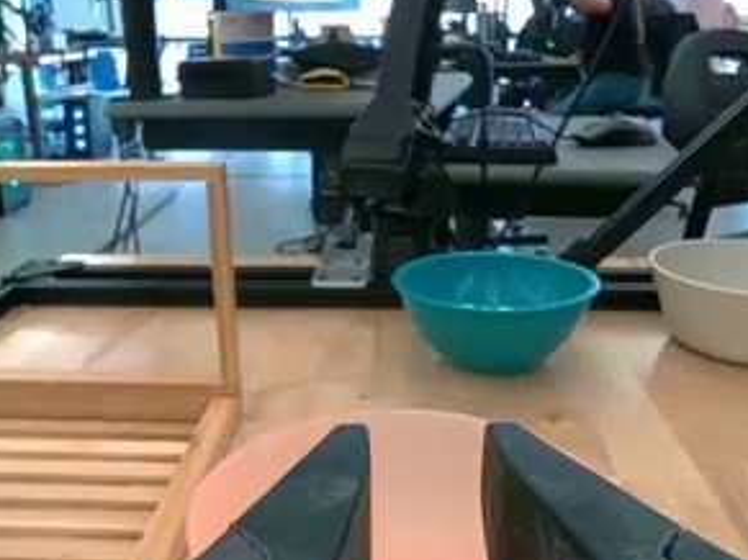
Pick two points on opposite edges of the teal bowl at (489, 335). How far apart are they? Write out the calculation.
Real size: about 12.3 cm
Edge pixels: (409, 314), (582, 314)
Size in pixels = 582 - 409 = 173 px
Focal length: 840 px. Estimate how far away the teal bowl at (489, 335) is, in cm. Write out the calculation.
Distance = focal length * real size / size in pixels = 840 * 12.3 / 173 = 59.7 cm
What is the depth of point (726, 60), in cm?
145.0
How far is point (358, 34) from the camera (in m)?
1.343
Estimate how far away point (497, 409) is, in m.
0.556
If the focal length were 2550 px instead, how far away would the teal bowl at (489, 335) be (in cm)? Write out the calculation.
Distance = focal length * real size / size in pixels = 2550 * 12.3 / 173 = 181.3 cm
